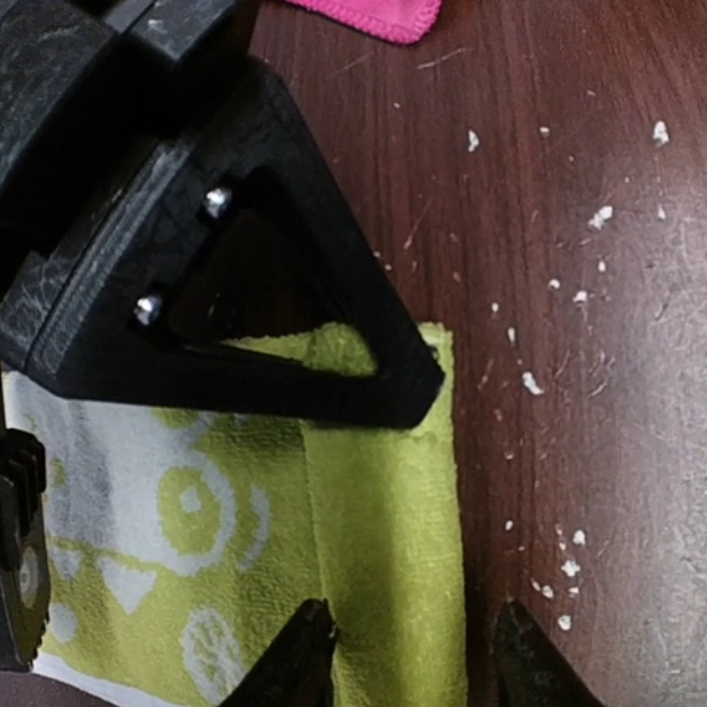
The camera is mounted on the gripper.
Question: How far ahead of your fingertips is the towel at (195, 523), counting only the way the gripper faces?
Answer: 3.6cm

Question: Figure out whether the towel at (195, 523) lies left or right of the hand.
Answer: left

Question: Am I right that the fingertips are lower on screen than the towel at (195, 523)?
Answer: yes

